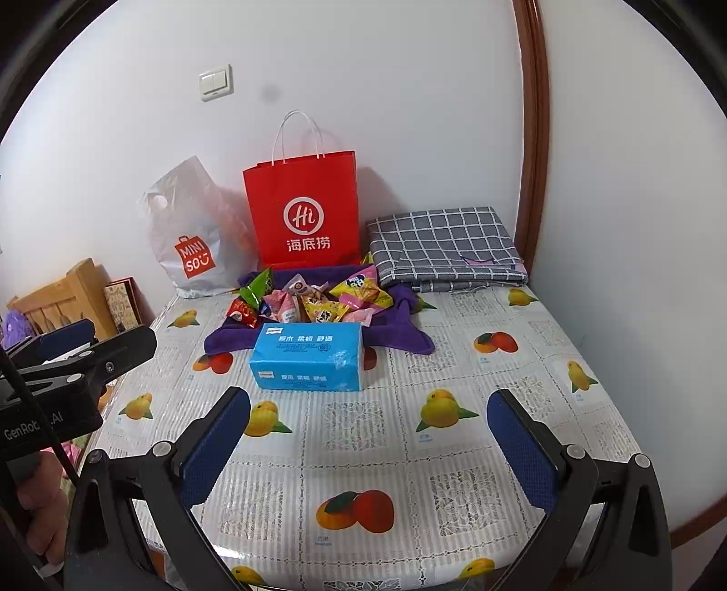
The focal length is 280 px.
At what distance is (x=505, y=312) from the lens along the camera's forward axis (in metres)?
0.509

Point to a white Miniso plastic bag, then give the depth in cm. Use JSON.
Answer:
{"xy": [191, 241], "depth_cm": 51.2}

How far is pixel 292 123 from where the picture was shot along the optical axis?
0.534 m

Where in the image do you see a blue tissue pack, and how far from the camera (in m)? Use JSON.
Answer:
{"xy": [309, 361], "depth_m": 0.357}

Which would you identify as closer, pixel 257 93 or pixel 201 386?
pixel 201 386

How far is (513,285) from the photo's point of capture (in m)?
0.574

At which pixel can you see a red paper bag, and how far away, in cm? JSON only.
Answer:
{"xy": [303, 211], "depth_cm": 53.8}

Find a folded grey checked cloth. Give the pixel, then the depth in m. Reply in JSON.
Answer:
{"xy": [448, 247], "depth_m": 0.615}

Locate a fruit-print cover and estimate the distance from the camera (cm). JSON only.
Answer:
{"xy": [364, 454], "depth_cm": 30.2}

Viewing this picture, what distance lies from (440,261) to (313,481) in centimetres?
47.4

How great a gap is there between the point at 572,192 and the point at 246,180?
0.736 meters

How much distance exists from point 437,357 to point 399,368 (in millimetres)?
65

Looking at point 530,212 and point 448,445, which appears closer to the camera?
point 448,445

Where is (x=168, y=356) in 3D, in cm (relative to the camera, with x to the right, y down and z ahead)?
(-39.5, 9.3, 44.1)

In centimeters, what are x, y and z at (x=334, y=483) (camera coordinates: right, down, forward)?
(-4.0, 19.9, 27.4)

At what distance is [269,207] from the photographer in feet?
1.727

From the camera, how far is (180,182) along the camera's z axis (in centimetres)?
41.5

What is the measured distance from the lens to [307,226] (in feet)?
1.833

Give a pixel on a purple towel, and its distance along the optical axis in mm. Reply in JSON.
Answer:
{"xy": [400, 338], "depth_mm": 438}

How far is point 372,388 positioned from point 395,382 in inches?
1.39

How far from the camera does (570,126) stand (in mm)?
423

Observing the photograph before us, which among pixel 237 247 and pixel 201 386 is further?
pixel 237 247

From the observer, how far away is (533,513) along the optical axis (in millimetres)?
211
